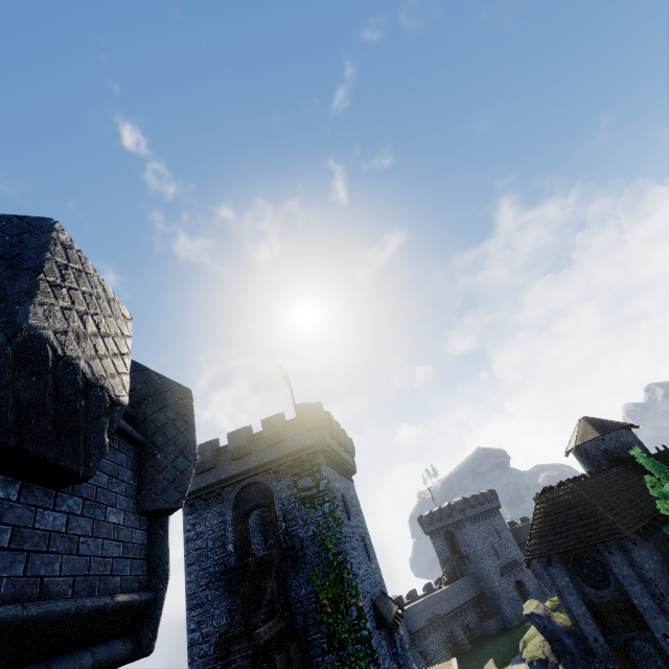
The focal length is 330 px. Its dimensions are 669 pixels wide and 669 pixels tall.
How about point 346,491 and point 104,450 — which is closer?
point 104,450

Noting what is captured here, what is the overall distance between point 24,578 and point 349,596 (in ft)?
63.6

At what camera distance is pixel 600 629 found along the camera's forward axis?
20.0 metres

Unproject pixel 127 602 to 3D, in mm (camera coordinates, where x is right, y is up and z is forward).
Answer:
(-2015, -2604, 3248)

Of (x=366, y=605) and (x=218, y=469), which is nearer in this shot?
(x=366, y=605)

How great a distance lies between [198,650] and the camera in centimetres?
1778

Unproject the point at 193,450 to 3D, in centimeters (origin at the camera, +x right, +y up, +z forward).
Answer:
(-204, -168, 485)

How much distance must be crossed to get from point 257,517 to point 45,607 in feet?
93.4

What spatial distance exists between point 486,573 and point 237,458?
52363 mm

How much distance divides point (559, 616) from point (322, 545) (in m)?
17.7

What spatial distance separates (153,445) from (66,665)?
7.31 ft

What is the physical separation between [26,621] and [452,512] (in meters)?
67.0

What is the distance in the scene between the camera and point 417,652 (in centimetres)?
4244

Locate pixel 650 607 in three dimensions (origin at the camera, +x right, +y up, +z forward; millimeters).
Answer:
(17208, -14875, 18203)

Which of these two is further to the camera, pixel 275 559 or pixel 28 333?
pixel 275 559

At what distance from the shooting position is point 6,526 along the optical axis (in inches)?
89.4

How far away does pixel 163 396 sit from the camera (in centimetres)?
502

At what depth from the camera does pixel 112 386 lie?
3035 mm

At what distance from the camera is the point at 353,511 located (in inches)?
958

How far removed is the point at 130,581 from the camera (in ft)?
11.4

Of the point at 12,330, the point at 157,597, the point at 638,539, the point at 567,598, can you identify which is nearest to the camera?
the point at 12,330

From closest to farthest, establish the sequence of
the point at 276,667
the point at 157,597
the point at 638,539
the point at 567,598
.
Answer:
the point at 157,597, the point at 276,667, the point at 638,539, the point at 567,598

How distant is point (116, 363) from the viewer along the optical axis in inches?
127
